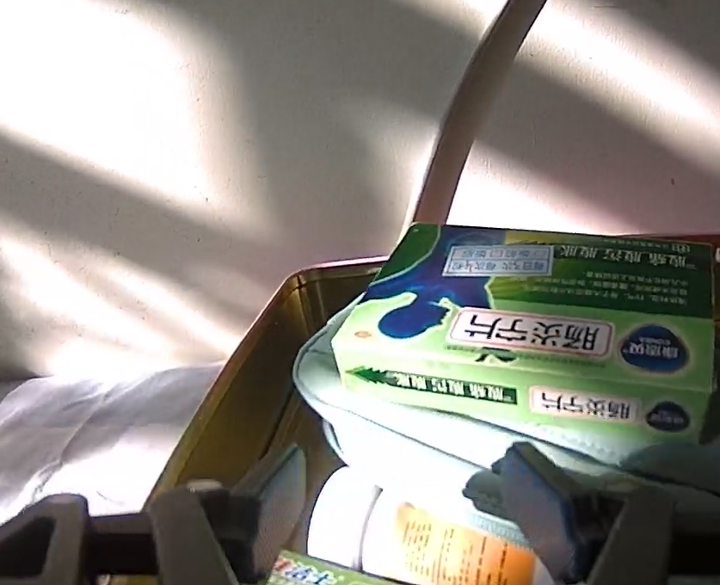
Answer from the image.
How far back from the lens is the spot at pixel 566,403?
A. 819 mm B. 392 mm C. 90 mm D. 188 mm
D
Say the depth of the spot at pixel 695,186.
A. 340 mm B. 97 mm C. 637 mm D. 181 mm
A
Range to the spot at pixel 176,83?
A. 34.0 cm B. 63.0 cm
A
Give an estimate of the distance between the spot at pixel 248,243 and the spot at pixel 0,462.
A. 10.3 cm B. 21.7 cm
B
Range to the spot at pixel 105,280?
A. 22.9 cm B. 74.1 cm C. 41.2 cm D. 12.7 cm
C
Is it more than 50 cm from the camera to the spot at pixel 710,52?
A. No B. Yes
A
